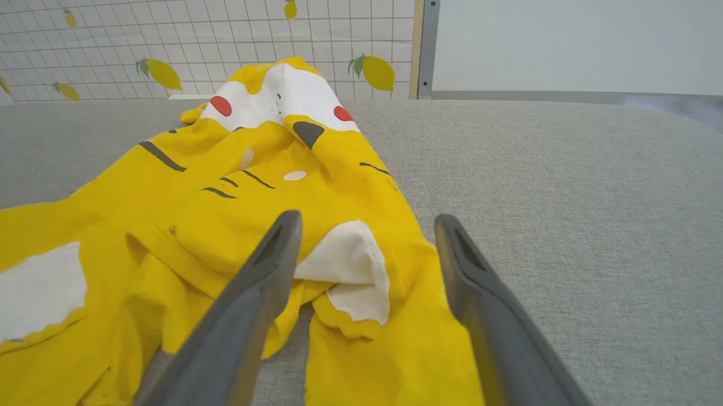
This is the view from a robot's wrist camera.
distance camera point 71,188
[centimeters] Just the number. 25.1
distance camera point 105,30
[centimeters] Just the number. 80.8
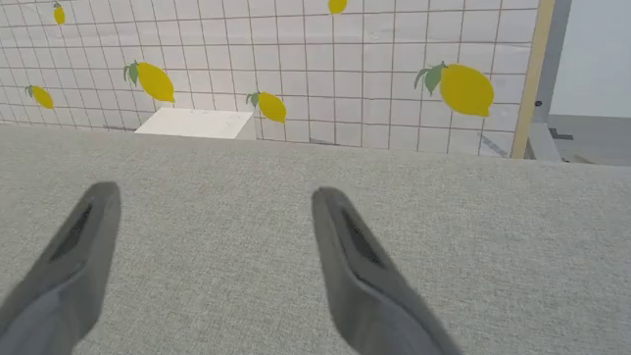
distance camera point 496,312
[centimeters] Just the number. 24.9
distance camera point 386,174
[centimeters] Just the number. 36.2
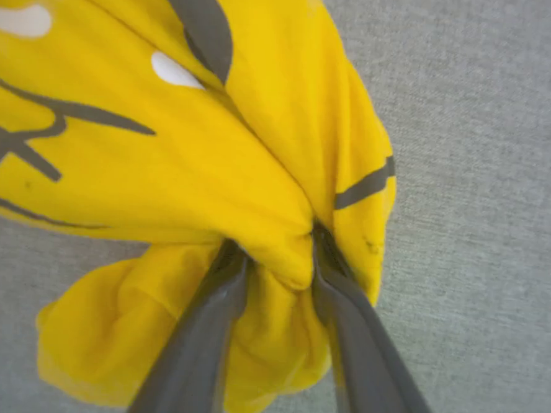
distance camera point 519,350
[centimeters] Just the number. 10.7
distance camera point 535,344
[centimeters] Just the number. 10.7
